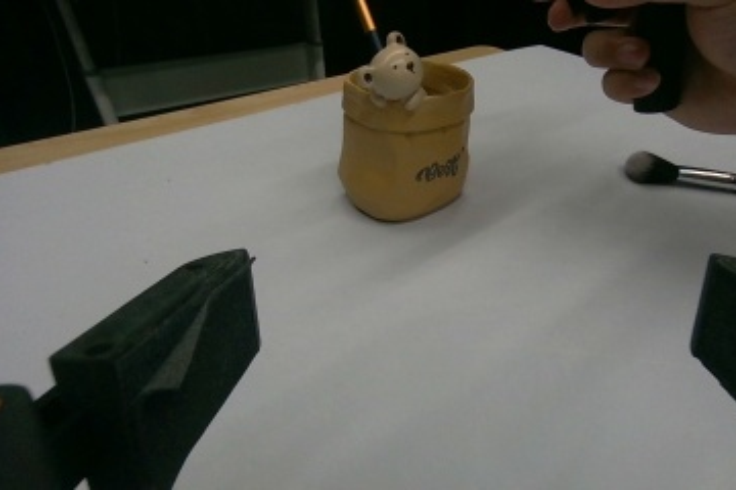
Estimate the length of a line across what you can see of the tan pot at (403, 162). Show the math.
Actual size: about 7.4 cm
Opposite edges: (345, 138), (467, 143)
Size in pixels = sqrt((467 - 345)^2 + (143 - 138)^2) = 122 px
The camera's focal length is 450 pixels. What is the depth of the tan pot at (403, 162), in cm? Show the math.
Depth = focal length * actual size / size in pixels = 450 * 7.4 / 122 = 27.3 cm
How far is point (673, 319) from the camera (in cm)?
22.7
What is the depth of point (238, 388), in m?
0.181
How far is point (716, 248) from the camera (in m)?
0.277
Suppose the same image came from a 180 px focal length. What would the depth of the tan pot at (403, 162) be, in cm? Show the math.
Depth = focal length * actual size / size in pixels = 180 * 7.4 / 122 = 10.9 cm
